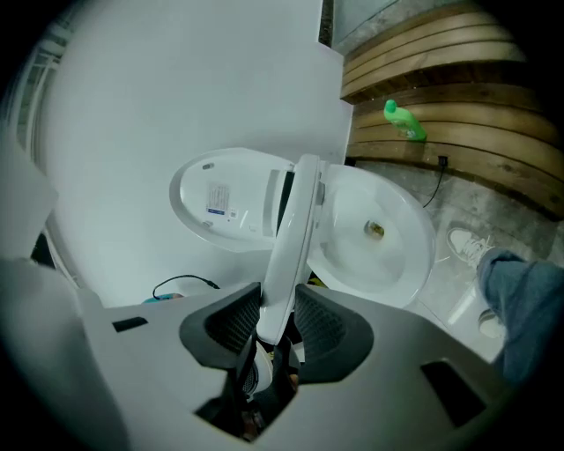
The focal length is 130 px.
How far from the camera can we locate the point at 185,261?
677 mm

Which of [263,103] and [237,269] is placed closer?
[263,103]

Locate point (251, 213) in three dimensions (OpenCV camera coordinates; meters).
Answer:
(-0.133, -0.046, 0.589)

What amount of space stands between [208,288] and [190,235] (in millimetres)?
445

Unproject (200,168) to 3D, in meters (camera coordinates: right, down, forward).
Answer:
(-0.349, -0.239, 0.501)

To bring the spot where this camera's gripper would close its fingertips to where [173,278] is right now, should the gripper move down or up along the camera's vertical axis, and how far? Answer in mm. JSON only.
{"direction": "down", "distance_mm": 313}

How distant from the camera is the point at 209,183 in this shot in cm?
53.0

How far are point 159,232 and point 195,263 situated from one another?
0.269 m

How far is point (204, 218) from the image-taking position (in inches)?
22.87

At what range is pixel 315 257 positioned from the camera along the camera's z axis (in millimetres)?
458

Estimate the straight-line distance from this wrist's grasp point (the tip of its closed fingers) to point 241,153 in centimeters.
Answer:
50.2

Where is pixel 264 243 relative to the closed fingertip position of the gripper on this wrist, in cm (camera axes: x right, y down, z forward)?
(-7.2, 4.2, 52.3)

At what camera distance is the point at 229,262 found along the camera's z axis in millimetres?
768

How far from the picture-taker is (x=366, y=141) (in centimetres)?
55.2

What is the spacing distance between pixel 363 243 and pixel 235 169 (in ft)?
2.016

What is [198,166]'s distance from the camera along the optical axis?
0.498 m

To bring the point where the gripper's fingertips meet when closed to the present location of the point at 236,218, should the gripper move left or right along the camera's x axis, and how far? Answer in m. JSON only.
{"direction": "left", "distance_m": 0.198}

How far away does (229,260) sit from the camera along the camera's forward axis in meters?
0.760

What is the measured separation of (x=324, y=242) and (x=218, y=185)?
0.520 metres

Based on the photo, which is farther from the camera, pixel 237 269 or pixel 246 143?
pixel 237 269

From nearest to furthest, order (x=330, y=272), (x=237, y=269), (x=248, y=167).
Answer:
(x=330, y=272)
(x=248, y=167)
(x=237, y=269)

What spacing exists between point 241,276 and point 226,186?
1.955 feet

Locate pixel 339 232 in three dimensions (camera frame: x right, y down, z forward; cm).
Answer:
(25.4, 3.6, 54.9)

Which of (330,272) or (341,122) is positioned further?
(341,122)

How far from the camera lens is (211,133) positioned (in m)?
0.473

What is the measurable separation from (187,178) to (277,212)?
0.441 metres

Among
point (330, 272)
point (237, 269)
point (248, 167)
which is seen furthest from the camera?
point (237, 269)
